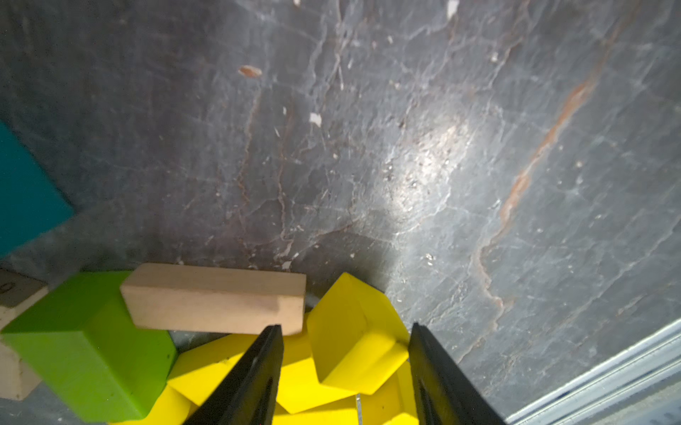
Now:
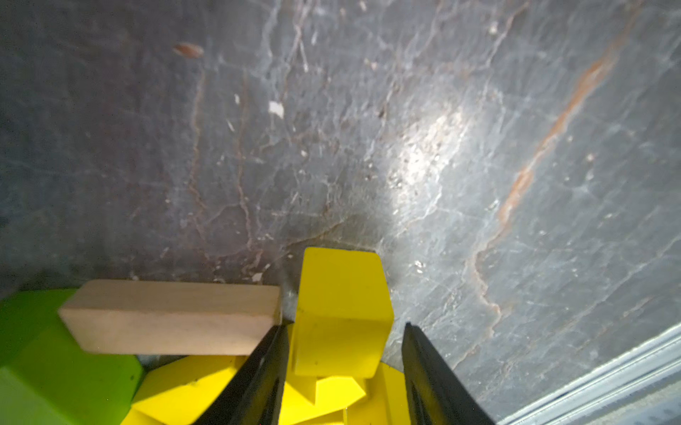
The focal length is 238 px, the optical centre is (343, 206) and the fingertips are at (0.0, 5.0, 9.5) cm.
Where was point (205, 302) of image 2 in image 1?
[243, 284]
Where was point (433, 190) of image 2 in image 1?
[443, 190]
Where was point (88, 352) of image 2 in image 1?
[138, 326]
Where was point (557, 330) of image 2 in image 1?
[556, 326]
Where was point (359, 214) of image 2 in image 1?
[379, 209]
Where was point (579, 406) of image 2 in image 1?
[581, 407]
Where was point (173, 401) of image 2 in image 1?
[204, 379]
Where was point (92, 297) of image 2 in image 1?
[147, 276]
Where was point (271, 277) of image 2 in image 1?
[298, 265]
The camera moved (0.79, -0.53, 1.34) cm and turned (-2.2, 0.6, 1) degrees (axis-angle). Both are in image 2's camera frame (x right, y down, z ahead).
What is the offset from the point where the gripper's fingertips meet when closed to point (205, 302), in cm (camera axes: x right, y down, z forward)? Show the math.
In image 1: (243, 284)
Lens distortion: small
With the camera's turn undone = (243, 284) rotated by (2.2, -0.6, -1) degrees = (243, 276)
Disparity in x = 243 − 205 = 38 px
Pixels from centre = 243 − 343 = -100 px
Depth = (focal length × move right − pixels from centre × move ahead) / disparity = (238 × 0.79 − (-100) × 1.34) / 38 = (188.02 − (-134)) / 38 = 322.02 / 38 = 8.5 cm
Right of the camera ≈ -4.9 cm
Down from the camera ≈ 3.2 cm
Offset = (right, down, depth) − fingertips = (-4.9, 3.2, 8.5) − (0.0, 5.0, 9.5) = (-4.9, -1.8, -1.0) cm
Between the fingers? no
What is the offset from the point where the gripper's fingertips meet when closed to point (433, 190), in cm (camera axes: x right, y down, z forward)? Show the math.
In image 1: (443, 190)
Lens distortion: small
With the camera's turn undone = (443, 190) rotated by (2.2, -0.6, -1) degrees = (440, 179)
Disparity in y = 179 − 190 = -11 px
Pixels from centre = 179 − 206 = -27 px
Depth = (focal length × move down − pixels from centre × move ahead) / disparity = (238 × (-0.53) − (-27) × 1.34) / (-11) = (-126.14 − (-36.18)) / (-11) = -89.96 / (-11) = 8.2 cm
Right of the camera = (x − centre x) × depth / focal length = (433 − 343) × 8.2 / 238 = 3.1 cm
Down from the camera = (y − centre y) × depth / focal length = (190 − 206) × 8.2 / 238 = -0.6 cm
Offset = (right, down, depth) − fingertips = (3.1, -0.6, 8.2) − (0.0, 5.0, 9.5) = (3.1, -5.6, -1.3) cm
Between the fingers? no
